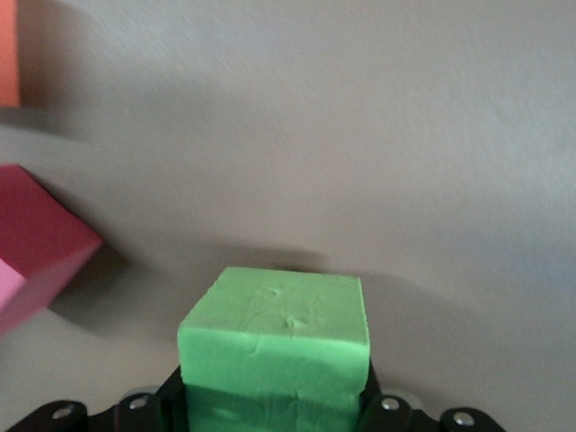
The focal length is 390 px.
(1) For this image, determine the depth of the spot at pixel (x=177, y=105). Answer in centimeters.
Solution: 19.8
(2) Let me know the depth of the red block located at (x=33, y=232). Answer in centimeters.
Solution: 18.5
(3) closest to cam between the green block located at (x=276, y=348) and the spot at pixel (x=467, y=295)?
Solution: green block located at (x=276, y=348)
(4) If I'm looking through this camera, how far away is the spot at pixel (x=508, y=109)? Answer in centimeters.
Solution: 18.2
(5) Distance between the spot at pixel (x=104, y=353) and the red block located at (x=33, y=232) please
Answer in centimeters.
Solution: 9.0
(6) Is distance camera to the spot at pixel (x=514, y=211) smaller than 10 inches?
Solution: yes
